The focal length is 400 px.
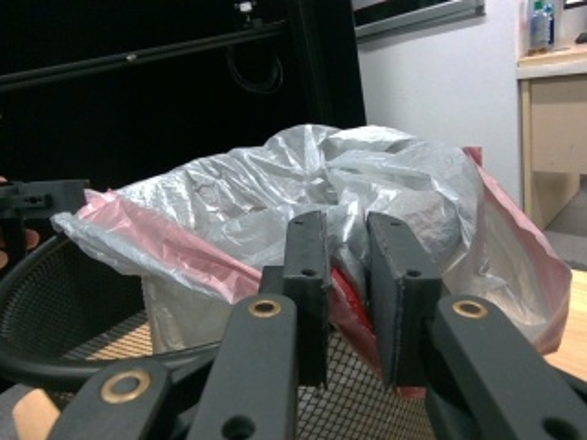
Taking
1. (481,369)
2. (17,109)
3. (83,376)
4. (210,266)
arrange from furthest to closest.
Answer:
(17,109) → (210,266) → (83,376) → (481,369)

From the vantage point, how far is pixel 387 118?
6.086 ft

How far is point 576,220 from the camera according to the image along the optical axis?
1.676 m

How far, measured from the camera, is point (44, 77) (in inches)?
46.15

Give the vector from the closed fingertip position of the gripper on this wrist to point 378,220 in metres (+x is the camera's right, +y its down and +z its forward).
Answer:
(0.017, -0.006, 0.029)

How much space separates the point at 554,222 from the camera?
5.590ft

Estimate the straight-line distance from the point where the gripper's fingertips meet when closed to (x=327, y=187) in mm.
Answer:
103

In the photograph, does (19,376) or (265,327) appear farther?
(19,376)

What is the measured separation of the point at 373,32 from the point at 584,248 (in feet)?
4.040

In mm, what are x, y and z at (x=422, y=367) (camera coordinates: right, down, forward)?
(29, 33, 88)

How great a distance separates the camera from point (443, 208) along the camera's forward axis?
0.558 feet

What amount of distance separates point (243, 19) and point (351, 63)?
1.518 feet

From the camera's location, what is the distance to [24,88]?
45.92 inches

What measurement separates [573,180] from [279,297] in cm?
219.1

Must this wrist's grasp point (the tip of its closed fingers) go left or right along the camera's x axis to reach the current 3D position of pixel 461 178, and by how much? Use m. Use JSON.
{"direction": "right", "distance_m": 0.065}

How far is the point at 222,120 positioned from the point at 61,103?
1.858 feet

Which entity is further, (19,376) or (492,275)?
(492,275)

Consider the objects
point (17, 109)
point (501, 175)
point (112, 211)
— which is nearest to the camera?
point (112, 211)

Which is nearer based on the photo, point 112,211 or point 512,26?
point 112,211

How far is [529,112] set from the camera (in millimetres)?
1409

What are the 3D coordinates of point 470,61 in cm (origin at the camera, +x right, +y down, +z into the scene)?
(66.4, -59.5, 145.8)

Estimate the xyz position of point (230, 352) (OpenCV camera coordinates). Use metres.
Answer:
(-0.010, 0.022, 0.065)

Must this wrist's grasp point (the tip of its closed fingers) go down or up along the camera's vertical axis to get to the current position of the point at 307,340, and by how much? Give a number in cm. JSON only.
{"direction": "down", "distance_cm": 2.0}

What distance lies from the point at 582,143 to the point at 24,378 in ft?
5.386

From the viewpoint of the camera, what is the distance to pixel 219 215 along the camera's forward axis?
8.86 inches

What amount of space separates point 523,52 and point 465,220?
1.518 meters

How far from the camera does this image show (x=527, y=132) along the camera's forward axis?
1.440 metres
